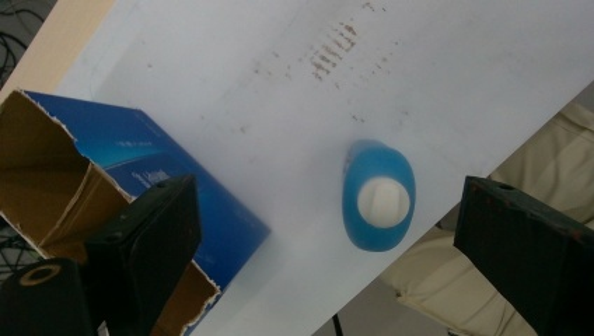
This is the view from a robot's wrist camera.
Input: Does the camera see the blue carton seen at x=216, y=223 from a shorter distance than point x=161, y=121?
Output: yes
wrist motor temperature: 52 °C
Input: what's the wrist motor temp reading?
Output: 52 °C
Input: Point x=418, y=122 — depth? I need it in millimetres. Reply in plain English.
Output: Close to 335 mm.
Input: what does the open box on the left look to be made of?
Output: Cardboard
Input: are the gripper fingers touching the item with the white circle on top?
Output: No, it's sitting clear of both fingers.
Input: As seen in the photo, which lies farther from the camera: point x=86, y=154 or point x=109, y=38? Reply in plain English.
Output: Point x=109, y=38 is more distant.
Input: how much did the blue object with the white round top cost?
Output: Can't tell its price from a photo.
